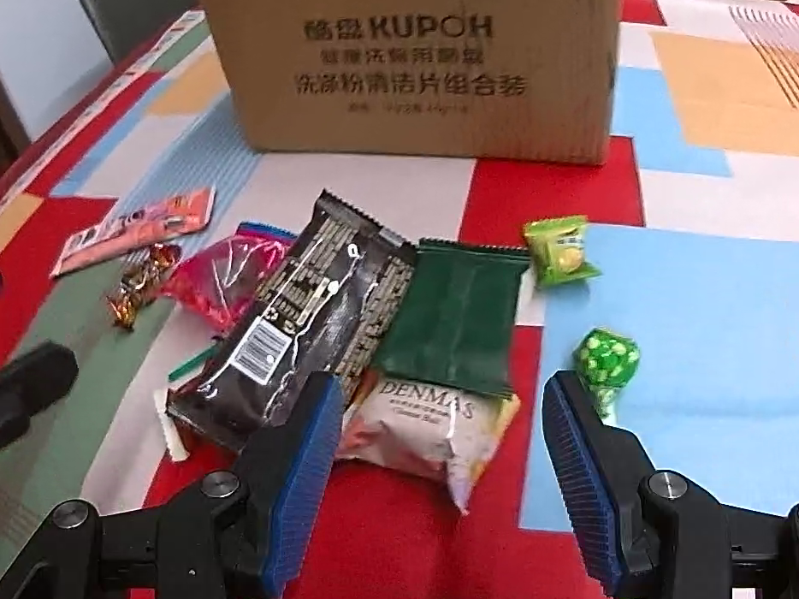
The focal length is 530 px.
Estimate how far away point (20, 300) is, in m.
0.266
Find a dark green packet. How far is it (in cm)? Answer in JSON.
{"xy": [451, 330], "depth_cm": 20.3}
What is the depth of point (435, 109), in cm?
28.9
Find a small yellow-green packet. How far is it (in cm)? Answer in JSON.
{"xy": [555, 241], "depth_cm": 23.9}
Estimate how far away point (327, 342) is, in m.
0.204
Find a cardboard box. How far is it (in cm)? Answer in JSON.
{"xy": [413, 17], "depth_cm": 24.8}
